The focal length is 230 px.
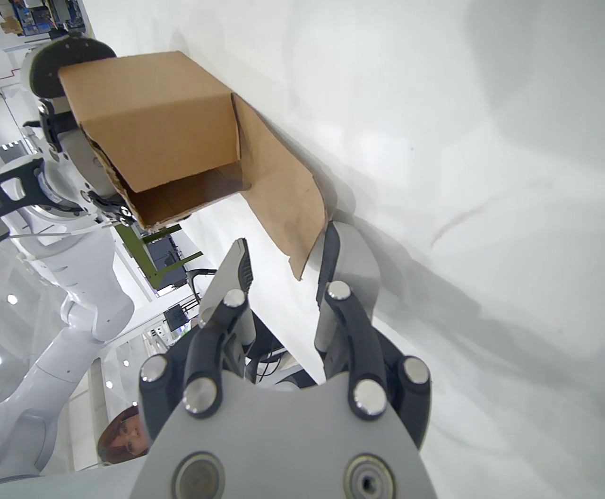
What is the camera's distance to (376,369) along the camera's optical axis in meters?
0.063

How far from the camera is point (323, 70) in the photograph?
3.19 inches

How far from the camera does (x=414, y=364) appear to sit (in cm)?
6.7

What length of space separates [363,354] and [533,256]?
0.179 ft

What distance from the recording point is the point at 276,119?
0.115 m

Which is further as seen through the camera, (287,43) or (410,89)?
(287,43)

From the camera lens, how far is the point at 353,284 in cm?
9.1

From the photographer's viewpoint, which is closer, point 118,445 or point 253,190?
point 253,190

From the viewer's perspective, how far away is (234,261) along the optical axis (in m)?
0.106

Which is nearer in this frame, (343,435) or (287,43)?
(343,435)

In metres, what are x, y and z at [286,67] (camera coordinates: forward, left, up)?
(0.094, 0.005, 0.072)

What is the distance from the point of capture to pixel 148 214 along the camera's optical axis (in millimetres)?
140

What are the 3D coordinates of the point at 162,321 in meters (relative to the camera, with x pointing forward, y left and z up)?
(5.200, 3.229, -2.035)

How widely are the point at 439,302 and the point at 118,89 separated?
0.182 m

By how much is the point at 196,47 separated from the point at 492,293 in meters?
0.211

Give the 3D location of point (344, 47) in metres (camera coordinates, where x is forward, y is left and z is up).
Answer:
(0.071, -0.015, 0.062)

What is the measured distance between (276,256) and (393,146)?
0.153 m

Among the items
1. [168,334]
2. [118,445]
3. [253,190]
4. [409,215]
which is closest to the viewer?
[409,215]

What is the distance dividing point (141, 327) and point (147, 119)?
19.811 ft

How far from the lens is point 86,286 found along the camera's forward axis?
330 millimetres

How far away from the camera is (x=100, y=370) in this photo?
13.017 feet

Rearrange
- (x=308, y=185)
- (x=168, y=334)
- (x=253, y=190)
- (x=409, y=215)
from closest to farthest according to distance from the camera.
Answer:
(x=409, y=215) < (x=308, y=185) < (x=253, y=190) < (x=168, y=334)
